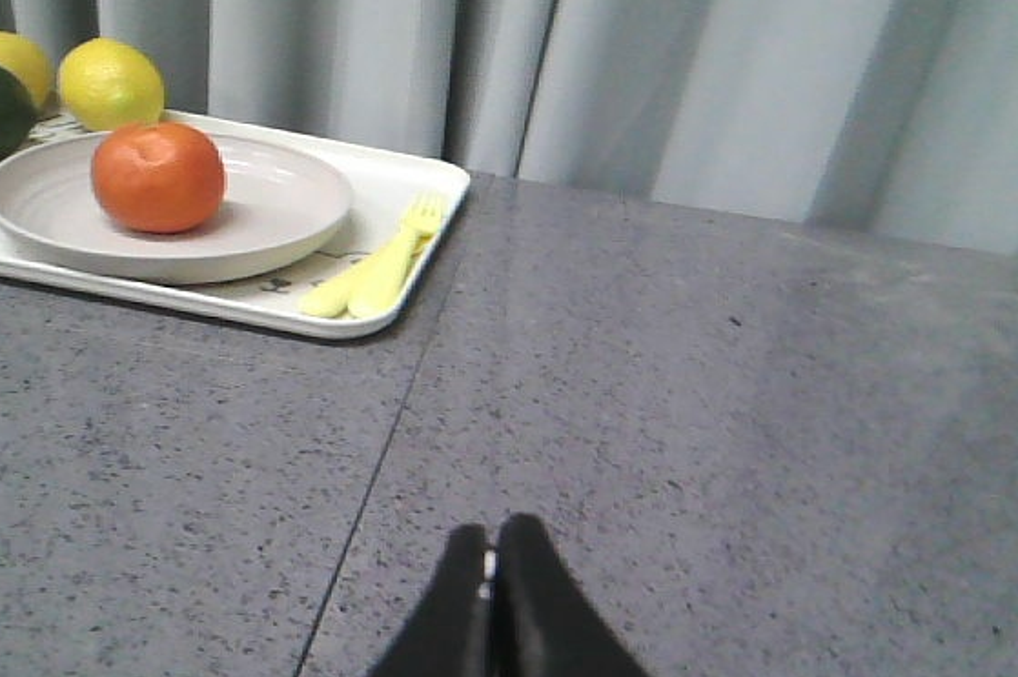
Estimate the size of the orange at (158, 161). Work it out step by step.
Real size ≈ 6.0 cm
Opposite edges: (158, 122), (158, 232)
Size in pixels = 232 − 122 = 110 px
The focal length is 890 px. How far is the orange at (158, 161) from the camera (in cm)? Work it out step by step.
Depth = focal length × real size / size in pixels = 890 × 6.0 / 110 = 48.5 cm
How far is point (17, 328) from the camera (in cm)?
41.9
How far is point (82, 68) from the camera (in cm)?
61.4
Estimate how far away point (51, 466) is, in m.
0.334
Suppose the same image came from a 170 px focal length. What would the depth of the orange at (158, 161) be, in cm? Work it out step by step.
Depth = focal length × real size / size in pixels = 170 × 6.0 / 110 = 9.3 cm
